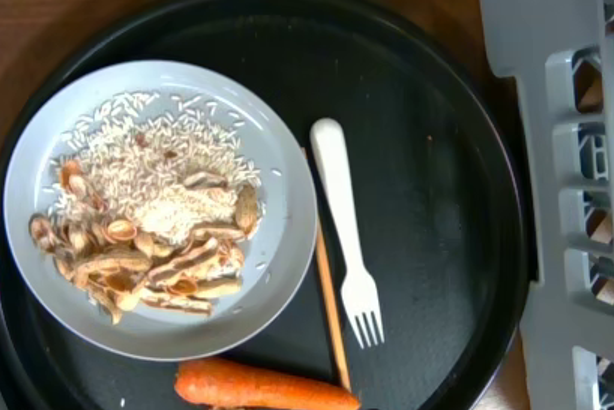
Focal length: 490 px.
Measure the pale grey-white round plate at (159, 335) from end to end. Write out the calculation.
True size ≈ 18.6 cm
Edges: (3, 211), (316, 211)
Apparent size = 316 - 3 = 313 px
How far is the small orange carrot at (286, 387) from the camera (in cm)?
34.6
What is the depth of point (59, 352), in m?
0.32
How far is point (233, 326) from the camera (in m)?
0.33
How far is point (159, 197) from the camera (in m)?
0.30
